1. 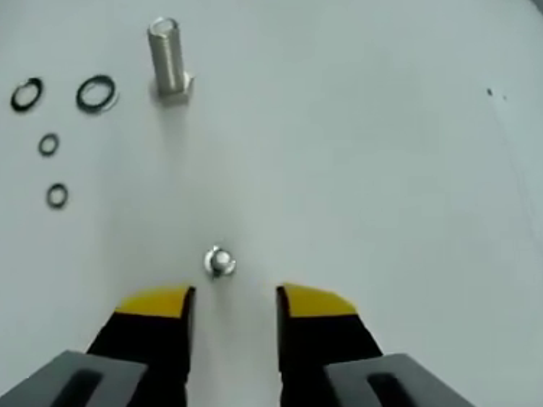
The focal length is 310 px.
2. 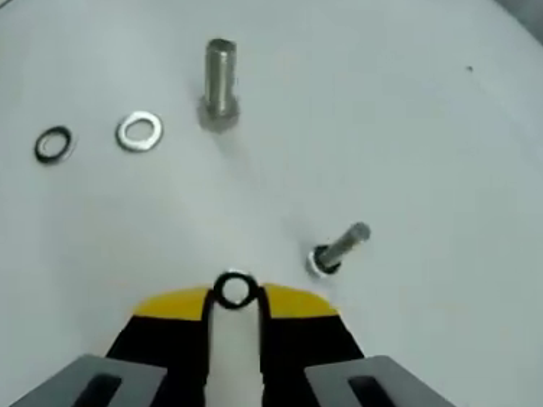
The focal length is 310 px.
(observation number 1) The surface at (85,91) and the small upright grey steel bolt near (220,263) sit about 6.5 in from each other.
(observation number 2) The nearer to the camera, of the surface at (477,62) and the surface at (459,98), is the surface at (459,98).
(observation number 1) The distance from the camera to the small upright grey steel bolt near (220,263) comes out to 7.2 in.
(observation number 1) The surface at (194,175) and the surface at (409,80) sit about 8.5 in from each other.
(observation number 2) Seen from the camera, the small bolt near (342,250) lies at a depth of 5.8 in.
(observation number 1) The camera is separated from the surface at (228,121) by 8.2 in.
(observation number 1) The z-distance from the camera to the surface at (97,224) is 6.9 in.
